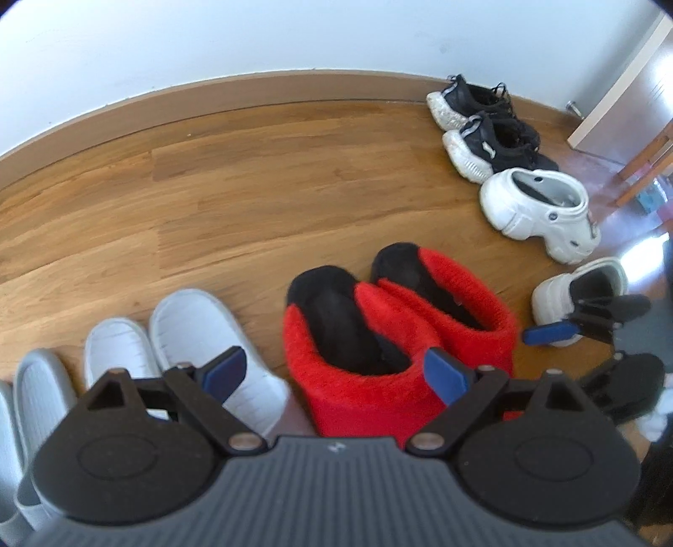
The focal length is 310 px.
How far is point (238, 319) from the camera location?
0.902 ft

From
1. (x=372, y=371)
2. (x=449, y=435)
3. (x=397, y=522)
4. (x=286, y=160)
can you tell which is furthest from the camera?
(x=286, y=160)

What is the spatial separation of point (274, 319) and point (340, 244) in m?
0.11

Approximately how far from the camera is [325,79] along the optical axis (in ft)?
1.34

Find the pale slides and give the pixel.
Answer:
(185,337)

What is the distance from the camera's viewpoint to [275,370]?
26.3 centimetres

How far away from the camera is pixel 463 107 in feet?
1.39

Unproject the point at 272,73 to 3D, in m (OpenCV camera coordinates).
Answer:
(-0.093, -0.279, 0.377)

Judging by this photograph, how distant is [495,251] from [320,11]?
40.6 centimetres

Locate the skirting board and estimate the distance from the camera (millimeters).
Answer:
[210, 101], 367 millimeters

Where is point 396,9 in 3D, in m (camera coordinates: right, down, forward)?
(0.087, -0.383, 0.339)

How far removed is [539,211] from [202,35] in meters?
0.50

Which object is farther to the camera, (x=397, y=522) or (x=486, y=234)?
(x=486, y=234)

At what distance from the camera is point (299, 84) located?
0.40 m

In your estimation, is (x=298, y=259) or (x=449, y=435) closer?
(x=449, y=435)

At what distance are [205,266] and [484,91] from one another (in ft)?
1.70

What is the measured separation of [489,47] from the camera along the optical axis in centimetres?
43.9

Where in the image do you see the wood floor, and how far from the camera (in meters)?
(261,198), 0.338 meters

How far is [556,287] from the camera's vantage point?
1.090 ft

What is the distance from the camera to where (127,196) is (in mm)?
299
